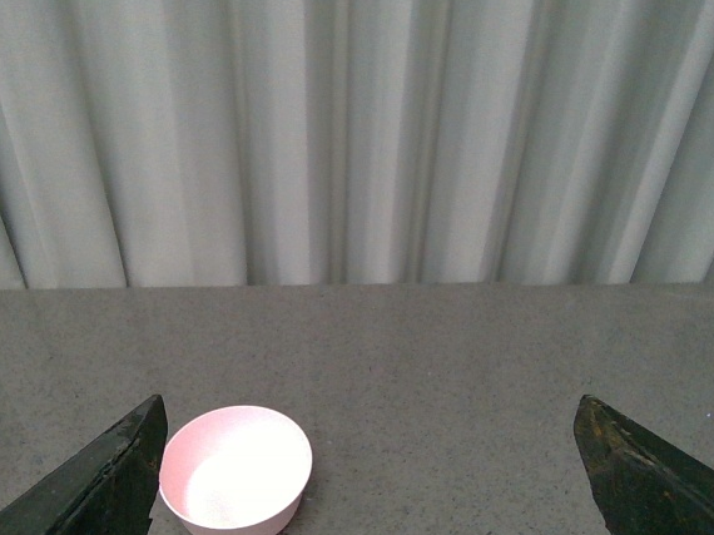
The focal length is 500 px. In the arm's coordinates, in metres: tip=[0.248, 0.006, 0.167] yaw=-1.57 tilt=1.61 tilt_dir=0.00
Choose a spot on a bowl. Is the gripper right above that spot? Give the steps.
Bowl: pixel (234, 474)
Going straight down, the gripper lands: below the image
Offset right in the image ~ -0.088 m
Offset up in the image ~ 0.237 m
Image right, in the arm's axes = (cos(yaw), sin(yaw)) = (cos(-1.57), sin(-1.57)) = (0.001, -1.000)
Image up, in the arm's axes = (-sin(yaw), cos(yaw)) = (1.000, 0.001)
Move = offset right * image right + offset up * image up = -0.088 * (0.001, -1.000) + 0.237 * (1.000, 0.001) = (0.237, 0.088) m
Target = tip + move = (0.248, 0.006) + (0.237, 0.088) = (0.485, 0.094) m
Distance to move = sqrt(0.237**2 + 0.088**2) = 0.253 m
Lined up (within 0.02 m)? 0.253 >= 0.02, so no
